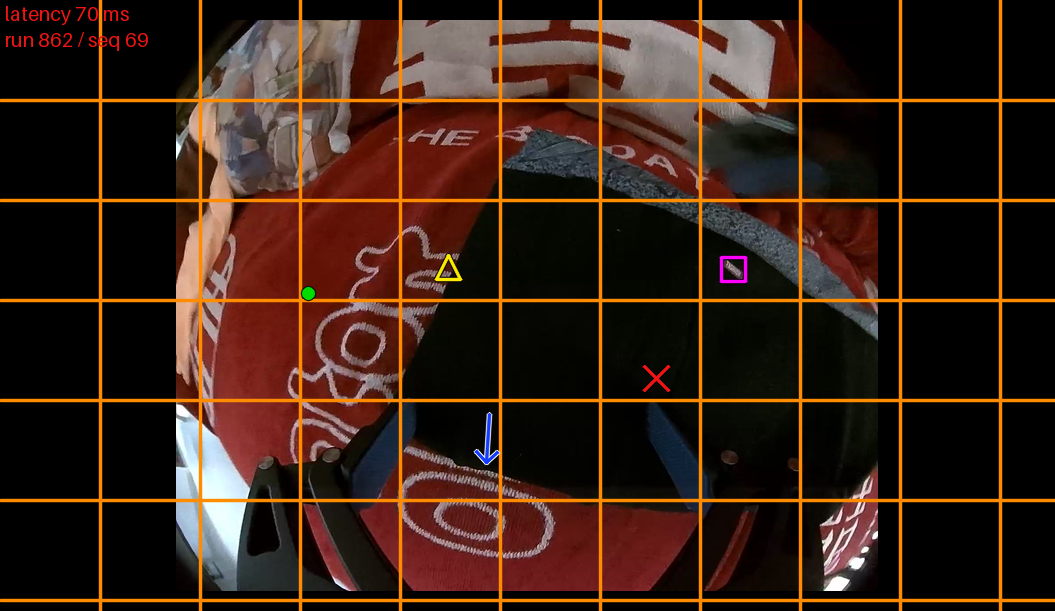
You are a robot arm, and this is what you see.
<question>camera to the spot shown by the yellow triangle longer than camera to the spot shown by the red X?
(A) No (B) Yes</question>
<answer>B</answer>
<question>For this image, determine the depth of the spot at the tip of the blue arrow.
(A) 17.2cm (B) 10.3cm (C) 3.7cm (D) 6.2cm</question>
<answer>B</answer>
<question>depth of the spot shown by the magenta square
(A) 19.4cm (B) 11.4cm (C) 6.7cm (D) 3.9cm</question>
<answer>B</answer>
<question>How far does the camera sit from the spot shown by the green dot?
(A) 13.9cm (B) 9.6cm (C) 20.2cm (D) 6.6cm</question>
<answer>A</answer>
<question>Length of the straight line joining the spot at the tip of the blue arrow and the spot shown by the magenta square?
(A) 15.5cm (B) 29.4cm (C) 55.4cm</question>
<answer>A</answer>
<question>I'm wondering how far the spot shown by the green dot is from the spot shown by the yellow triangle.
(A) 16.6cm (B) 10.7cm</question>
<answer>B</answer>
